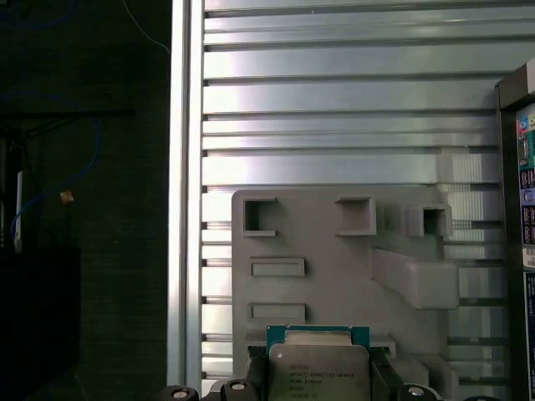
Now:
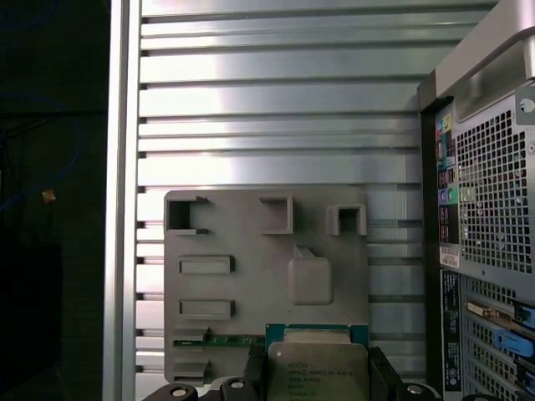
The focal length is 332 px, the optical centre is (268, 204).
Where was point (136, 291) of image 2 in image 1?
[201, 294]
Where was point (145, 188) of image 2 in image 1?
[207, 188]
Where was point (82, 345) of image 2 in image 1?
[101, 348]
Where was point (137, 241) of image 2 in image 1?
[202, 243]
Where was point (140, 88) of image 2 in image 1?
[203, 85]
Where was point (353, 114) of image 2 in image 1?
[425, 111]
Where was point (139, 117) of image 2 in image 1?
[202, 114]
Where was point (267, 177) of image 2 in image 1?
[338, 177]
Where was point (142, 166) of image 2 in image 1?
[206, 165]
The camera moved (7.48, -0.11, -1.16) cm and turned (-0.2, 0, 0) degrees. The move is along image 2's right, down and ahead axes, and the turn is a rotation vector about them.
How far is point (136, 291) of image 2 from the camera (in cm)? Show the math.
Match in image 1: (201, 294)
Lens distortion: small
Without the rotation = (201, 294) rotated by (0.2, 0, 0) degrees = (201, 293)
Parallax in x = 201 - 136 = 65 px
Pixels from centre = 201 - 268 = -67 px
Depth = (focal length * move right - pixels from centre * move ahead) / parallax = (332 * 7.48 - (-67) * (-1.16)) / 65 = (2483.36 - 77.72) / 65 = 2405.64 / 65 = 37.0 cm
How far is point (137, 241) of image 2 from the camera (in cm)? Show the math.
Match in image 1: (202, 243)
Lens distortion: small
Without the rotation = (202, 243) rotated by (0.2, 0, 0) degrees = (202, 242)
Parallax in x = 202 - 137 = 65 px
Pixels from centre = 202 - 268 = -66 px
Depth = (focal length * move right - pixels from centre * move ahead) / parallax = (332 * 7.48 - (-66) * (-1.16)) / 65 = (2483.36 - 76.56) / 65 = 2406.8 / 65 = 37.0 cm
